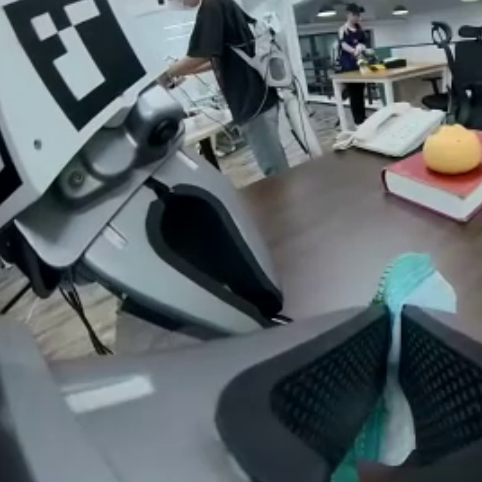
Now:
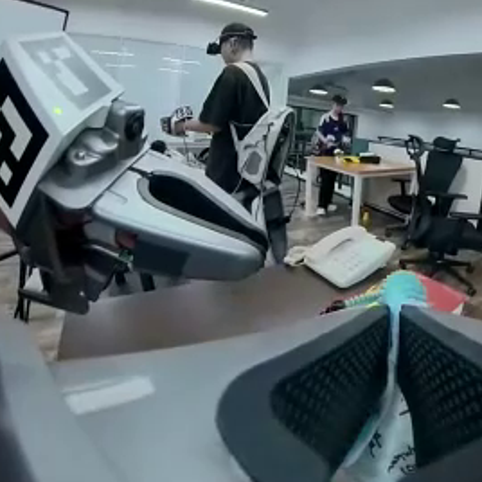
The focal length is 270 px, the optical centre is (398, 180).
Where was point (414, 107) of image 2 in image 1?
[432, 6]
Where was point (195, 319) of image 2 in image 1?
[254, 210]
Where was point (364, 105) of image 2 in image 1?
[377, 17]
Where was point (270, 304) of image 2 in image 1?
[328, 182]
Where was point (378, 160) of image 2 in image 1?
[404, 63]
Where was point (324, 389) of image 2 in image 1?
on the gripper
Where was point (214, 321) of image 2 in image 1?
[274, 206]
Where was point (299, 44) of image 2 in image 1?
out of view
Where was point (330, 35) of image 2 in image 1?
out of view
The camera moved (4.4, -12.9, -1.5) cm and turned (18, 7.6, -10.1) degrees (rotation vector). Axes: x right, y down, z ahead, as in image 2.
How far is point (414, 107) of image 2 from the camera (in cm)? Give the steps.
Match in image 1: (432, 6)
Lens distortion: too large to triangulate
Depth ≈ 594.9 cm
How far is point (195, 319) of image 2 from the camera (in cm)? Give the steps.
Match in image 1: (254, 210)
Lens distortion: too large to triangulate
Depth ≈ 42.4 cm
